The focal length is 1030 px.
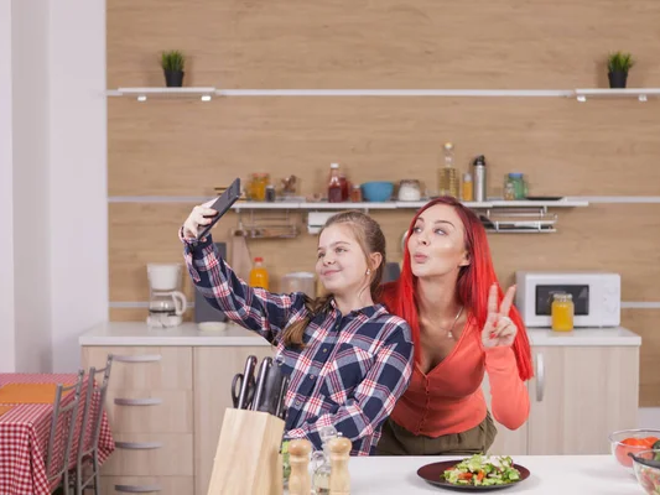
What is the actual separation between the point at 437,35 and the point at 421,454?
2553 millimetres

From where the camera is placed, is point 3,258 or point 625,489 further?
point 3,258

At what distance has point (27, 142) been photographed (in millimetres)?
4556

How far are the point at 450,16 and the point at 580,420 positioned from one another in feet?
6.31

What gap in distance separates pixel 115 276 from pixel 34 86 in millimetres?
949

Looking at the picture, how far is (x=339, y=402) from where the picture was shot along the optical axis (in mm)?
2523

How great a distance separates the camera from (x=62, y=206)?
4.83 m

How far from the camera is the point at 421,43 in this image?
4.78 meters

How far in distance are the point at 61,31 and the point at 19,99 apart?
20.3 inches

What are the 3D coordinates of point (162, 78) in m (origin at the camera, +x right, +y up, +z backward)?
(-0.78, 0.79, -4.82)

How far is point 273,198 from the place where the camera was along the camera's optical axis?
4.70 metres

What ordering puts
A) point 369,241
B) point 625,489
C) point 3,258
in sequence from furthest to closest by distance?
point 3,258 > point 369,241 > point 625,489

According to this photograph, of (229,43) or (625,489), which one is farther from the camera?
(229,43)

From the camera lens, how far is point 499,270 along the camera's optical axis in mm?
4836

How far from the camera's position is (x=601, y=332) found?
4487mm

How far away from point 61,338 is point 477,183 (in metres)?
2.07

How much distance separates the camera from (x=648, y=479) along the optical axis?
78.1 inches

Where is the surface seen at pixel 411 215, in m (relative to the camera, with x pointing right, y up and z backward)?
(0.38, 0.15, -4.83)

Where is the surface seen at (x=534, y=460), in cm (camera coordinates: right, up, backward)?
(48, -50, -242)

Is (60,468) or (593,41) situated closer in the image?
(60,468)

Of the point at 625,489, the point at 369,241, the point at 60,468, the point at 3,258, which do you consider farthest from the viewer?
the point at 3,258

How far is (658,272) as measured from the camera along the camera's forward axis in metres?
4.83

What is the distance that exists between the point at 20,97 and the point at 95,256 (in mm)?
836
